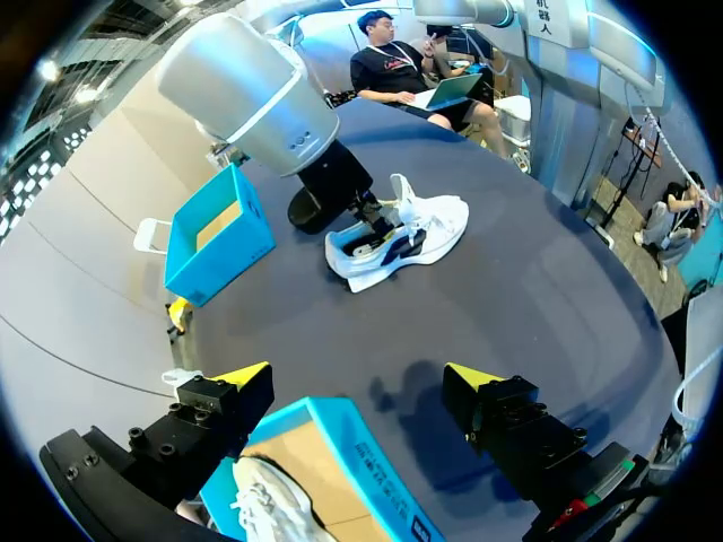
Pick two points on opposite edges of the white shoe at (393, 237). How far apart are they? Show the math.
True size ≈ 23.4 cm
Edges: (347, 280), (439, 196)
Apparent size = sqrt((439 - 347)^2 + (280 - 196)^2) = 125 px
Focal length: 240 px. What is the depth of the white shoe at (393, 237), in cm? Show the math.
Distance = focal length * true size / apparent size = 240 * 23.4 / 125 = 44.9 cm
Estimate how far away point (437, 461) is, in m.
0.276
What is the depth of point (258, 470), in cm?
28.1
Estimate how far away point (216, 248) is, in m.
0.489
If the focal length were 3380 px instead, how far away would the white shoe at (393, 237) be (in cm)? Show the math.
Distance = focal length * true size / apparent size = 3380 * 23.4 / 125 = 632.7 cm
